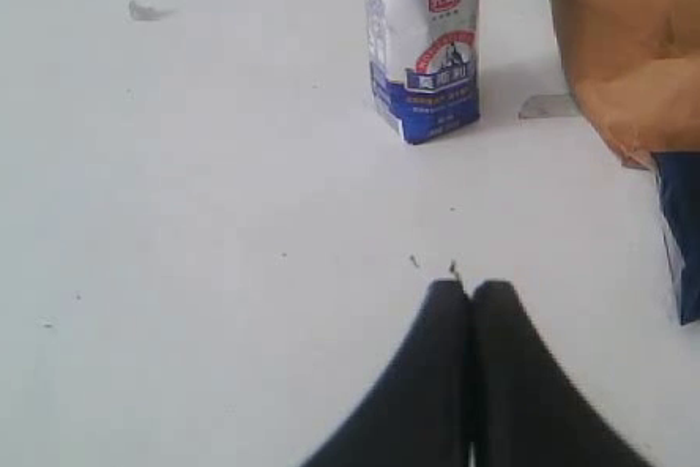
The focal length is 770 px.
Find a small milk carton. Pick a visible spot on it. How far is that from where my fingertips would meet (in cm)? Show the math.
Where the fingertips would meet: pixel (472, 335), depth ~ 12.0 cm
Small milk carton: pixel (424, 29), depth ~ 35.3 cm
Ahead = object depth - fingertip depth = 35.3 - 12.0 = 23.3 cm
Right of the fingertips ~ -1.8 cm
Down from the fingertips ~ -7.7 cm
Straight-line distance = sqrt(ahead**2 + right**2 + down**2) = sqrt(23.3**2 + (-1.8)**2 + (-7.7)**2) = 24.6 cm
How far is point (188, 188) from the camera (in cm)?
36.6
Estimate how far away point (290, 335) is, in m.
0.299
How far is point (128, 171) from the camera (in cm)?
37.6
